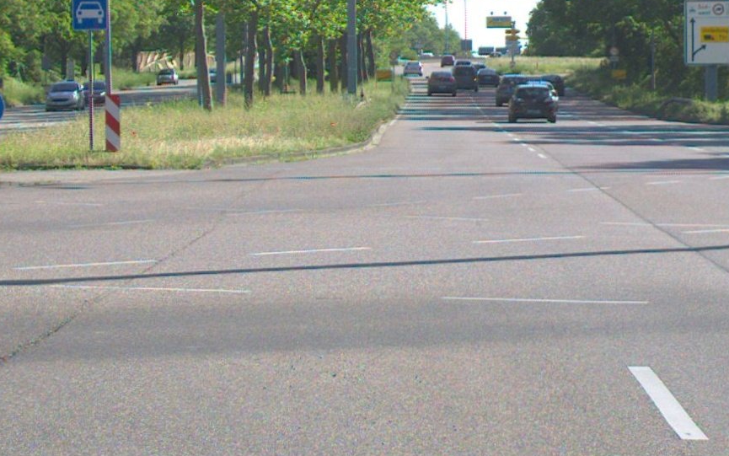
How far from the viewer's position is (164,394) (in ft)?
46.9

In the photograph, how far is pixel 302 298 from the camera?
20.3 meters

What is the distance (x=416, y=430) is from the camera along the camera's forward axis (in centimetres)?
1298

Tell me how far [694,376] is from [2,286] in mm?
7429

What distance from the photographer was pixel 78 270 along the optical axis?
76.4ft

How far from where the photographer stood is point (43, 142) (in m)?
50.2

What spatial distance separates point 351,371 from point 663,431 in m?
2.85

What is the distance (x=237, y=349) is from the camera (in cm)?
1671

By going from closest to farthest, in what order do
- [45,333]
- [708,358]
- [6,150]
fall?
[708,358] → [45,333] → [6,150]

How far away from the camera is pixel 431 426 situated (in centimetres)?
1302

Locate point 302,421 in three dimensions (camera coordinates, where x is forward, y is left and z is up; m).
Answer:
(13.24, 0.28, -0.88)

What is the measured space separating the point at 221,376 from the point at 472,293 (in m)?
5.69

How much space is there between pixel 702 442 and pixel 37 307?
311 inches

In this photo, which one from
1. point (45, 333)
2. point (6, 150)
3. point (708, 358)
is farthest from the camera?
point (6, 150)

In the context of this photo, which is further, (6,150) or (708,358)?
(6,150)

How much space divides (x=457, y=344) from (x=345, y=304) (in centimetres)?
302

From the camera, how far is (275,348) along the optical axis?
16657 mm

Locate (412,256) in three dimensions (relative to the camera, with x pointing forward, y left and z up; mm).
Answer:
(25222, -421, -251)

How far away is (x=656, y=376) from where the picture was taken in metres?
15.2

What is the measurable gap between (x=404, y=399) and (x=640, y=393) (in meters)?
1.22

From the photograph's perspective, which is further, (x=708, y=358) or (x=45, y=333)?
(x=45, y=333)

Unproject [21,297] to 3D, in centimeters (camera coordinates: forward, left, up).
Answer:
(2046, 242, -48)
